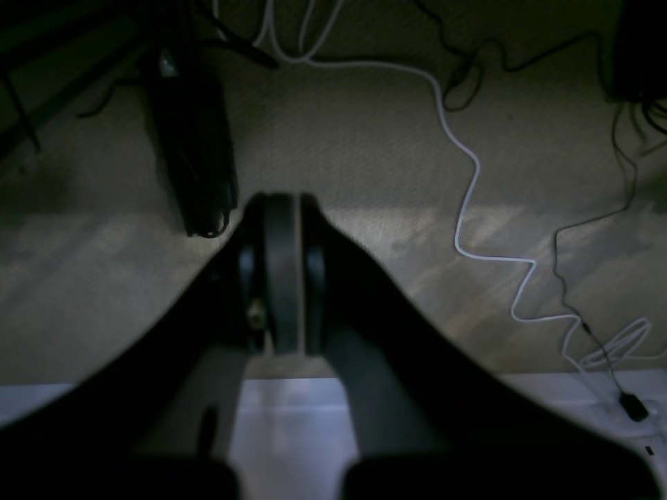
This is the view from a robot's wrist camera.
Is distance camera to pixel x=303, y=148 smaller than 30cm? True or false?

false

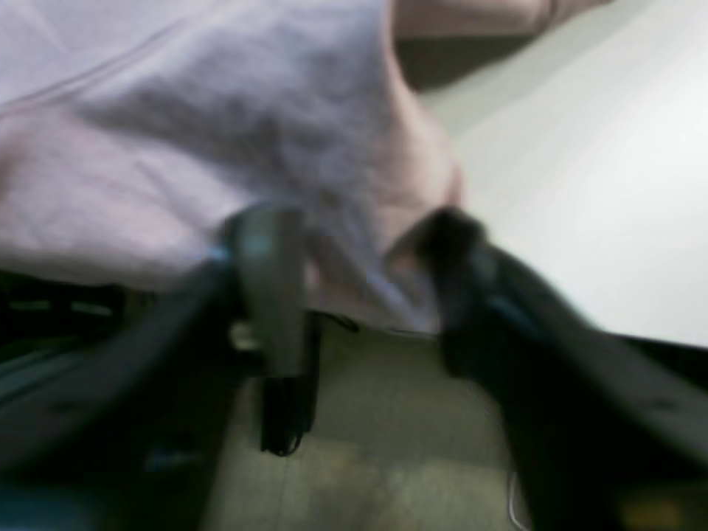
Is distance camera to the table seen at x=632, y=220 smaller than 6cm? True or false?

false

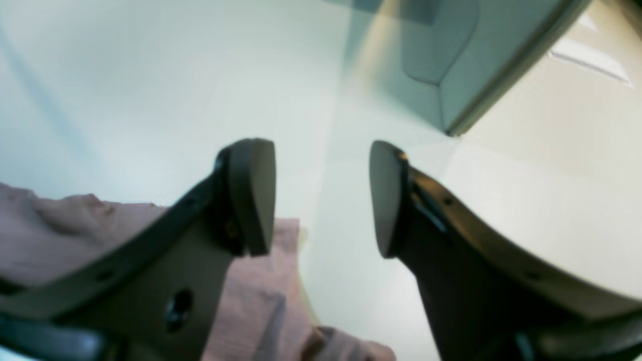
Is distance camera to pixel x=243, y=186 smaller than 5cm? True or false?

false

